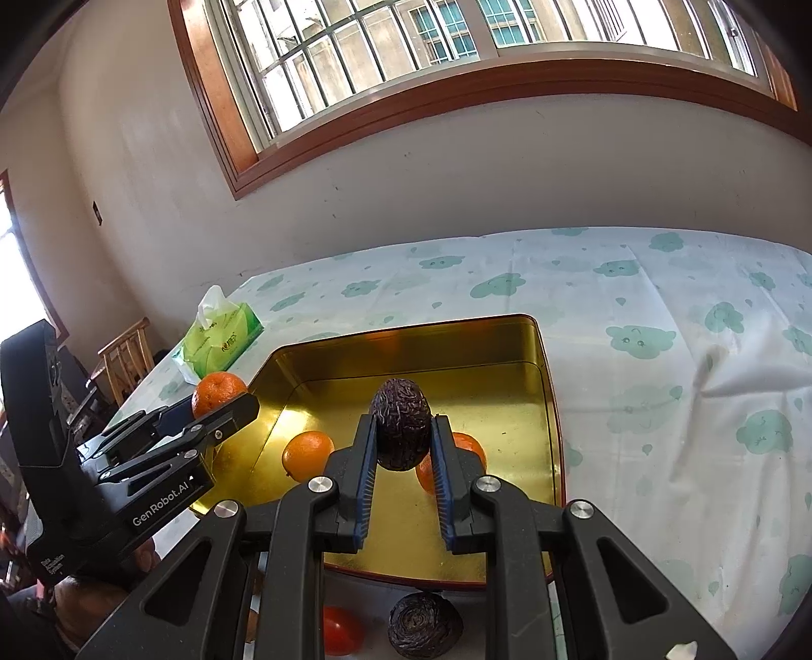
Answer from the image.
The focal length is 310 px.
### What does the dark wrinkled fruit at pixel (401, 411) measure lengthwise, in cm? A rough figure will do.
Roughly 4 cm.

### Before I do anything, I need to know how wide the dark wrinkled fruit at pixel (401, 411) is. Report lengths in cm. A rough figure will do.
Roughly 2 cm.

### depth of the dark wrinkled fruit at pixel (401, 411)
Report lengths in cm. A rough figure will do.
Roughly 11 cm.

### depth check: the tray vs the round fruit at pixel (218, 388), which is farther
The tray.

